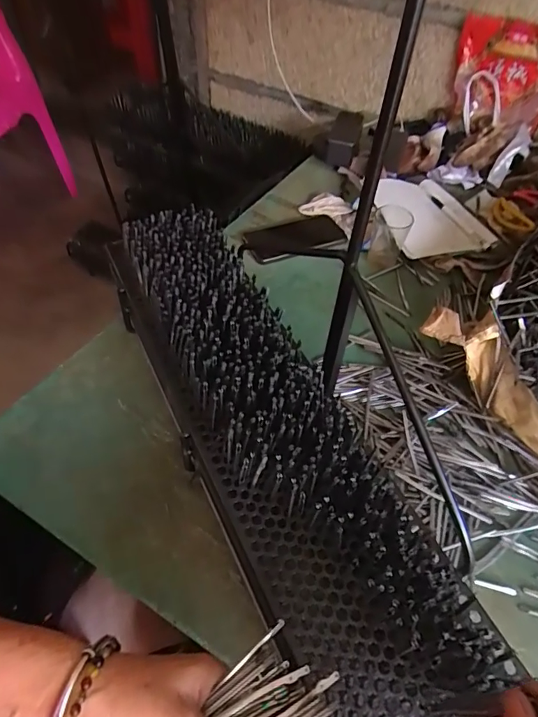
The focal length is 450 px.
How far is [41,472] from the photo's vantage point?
47.9 cm

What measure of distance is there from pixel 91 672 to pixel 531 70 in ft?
3.689

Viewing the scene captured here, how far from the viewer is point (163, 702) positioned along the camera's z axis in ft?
0.832

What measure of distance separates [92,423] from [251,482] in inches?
9.11

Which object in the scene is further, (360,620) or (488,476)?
(488,476)

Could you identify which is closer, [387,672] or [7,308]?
[387,672]

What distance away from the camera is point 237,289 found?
48.2 centimetres

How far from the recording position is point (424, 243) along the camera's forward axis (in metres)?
0.689

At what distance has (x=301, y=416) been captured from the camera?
0.384 metres

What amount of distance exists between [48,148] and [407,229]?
1638 millimetres

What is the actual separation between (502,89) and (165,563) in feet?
3.405

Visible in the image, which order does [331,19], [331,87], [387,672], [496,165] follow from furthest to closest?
[331,87]
[331,19]
[496,165]
[387,672]

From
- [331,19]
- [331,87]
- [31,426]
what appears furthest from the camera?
[331,87]

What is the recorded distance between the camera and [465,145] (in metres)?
0.916

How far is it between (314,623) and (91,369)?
395 mm

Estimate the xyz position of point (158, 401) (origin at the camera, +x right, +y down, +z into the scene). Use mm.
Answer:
(-129, 50, 533)

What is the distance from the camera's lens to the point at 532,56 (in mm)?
843

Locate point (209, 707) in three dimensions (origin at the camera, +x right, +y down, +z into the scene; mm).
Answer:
(-36, 211, 272)

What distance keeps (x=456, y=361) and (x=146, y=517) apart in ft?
1.406

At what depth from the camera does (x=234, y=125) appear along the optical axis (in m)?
1.194

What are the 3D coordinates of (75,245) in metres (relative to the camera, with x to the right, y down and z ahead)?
(-0.648, -0.377, 1.528)

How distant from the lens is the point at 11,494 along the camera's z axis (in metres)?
0.461

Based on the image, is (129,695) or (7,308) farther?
(7,308)
